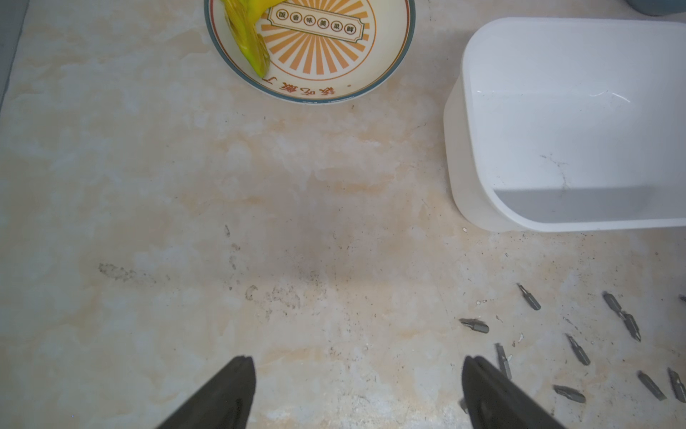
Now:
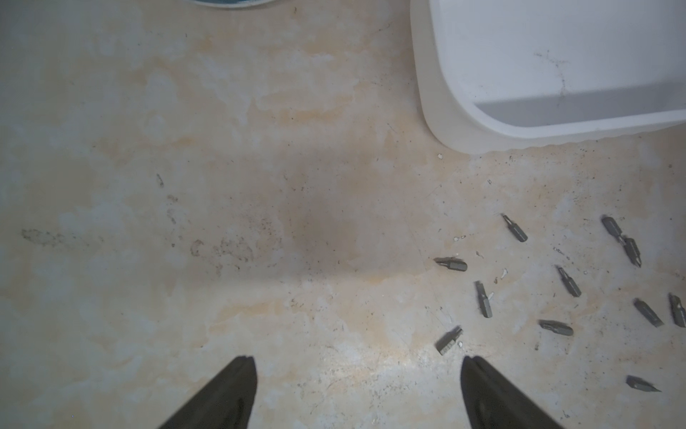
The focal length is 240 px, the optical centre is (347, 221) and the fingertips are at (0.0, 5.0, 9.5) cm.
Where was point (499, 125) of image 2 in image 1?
[514, 215]
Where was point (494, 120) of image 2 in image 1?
[510, 210]
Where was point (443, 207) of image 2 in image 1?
[467, 273]
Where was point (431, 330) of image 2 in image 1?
[455, 388]
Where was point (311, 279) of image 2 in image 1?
[350, 329]
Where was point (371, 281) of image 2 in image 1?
[403, 336]
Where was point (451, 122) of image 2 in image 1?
[475, 203]
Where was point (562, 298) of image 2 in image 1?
[574, 365]
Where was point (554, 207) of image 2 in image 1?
[562, 281]
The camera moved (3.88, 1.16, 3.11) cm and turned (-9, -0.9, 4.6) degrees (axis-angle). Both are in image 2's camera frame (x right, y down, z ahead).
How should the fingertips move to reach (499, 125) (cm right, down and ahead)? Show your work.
Same point in image 1: (514, 215)
Lens distortion: small, but non-square pixels can throw off triangulation
Depth by eye: about 12.9 cm
Right of the camera: about 8.1 cm
Down from the camera: about -4.9 cm
From the fingertips = (right, down, depth) - fingertips = (8.1, -4.9, 12.9) - (0.0, 5.0, 9.5) = (8.1, -9.9, 3.4) cm
Is that point where the fingertips would close? no
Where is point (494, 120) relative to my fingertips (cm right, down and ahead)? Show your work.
Same point in image 1: (510, 210)
Lens distortion: small, but non-square pixels can throw off triangulation
Depth by eye: about 12.9 cm
Right of the camera: about 7.9 cm
Down from the camera: about -5.1 cm
From the fingertips = (right, down, depth) - fingertips = (7.9, -5.1, 12.9) - (0.0, 5.0, 9.5) = (7.9, -10.1, 3.4) cm
Is that point where the fingertips would close? no
